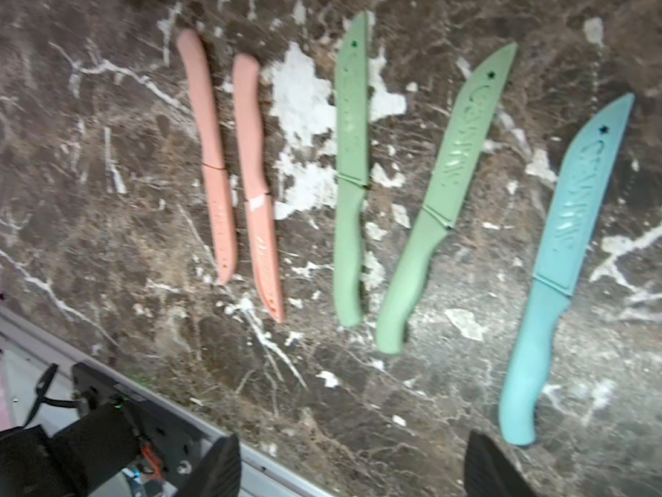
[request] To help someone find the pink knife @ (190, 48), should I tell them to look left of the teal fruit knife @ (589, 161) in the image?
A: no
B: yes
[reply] B
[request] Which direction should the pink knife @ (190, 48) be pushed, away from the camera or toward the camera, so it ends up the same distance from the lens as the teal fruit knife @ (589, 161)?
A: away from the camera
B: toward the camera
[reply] B
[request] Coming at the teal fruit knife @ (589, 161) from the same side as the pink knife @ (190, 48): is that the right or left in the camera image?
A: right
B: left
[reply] B
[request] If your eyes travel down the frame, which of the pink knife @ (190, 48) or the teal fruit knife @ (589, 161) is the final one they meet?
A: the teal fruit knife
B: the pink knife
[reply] A
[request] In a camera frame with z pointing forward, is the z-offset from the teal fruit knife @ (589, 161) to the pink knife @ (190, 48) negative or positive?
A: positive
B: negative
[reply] A
